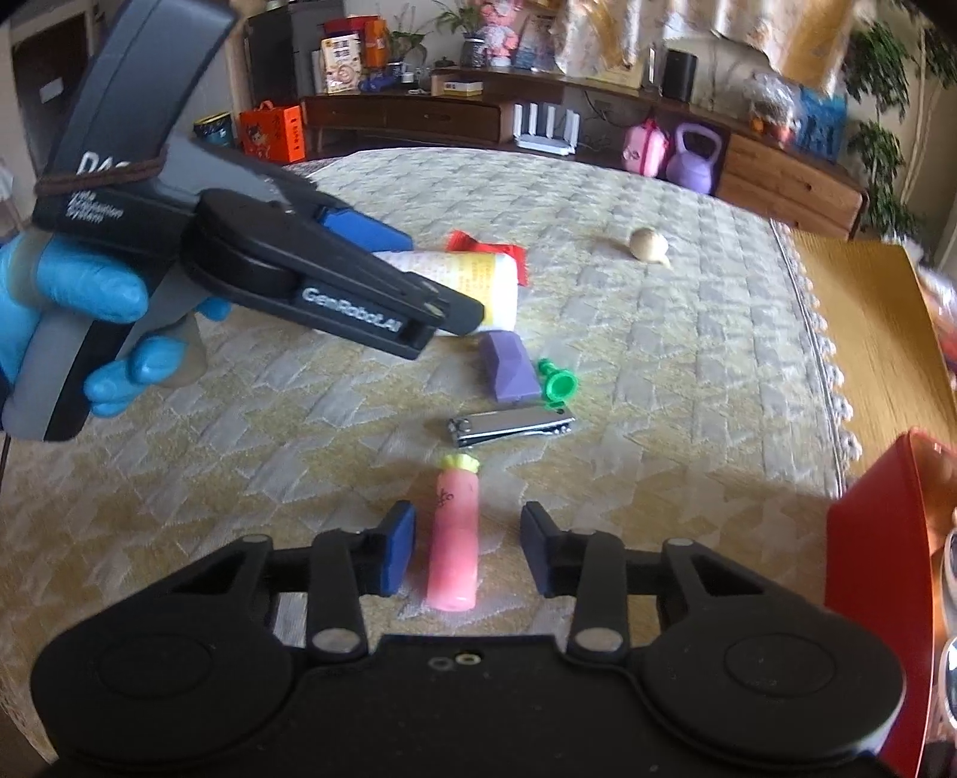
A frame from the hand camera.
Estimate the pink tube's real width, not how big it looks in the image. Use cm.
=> 1.7 cm
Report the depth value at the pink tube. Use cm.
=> 15.1 cm
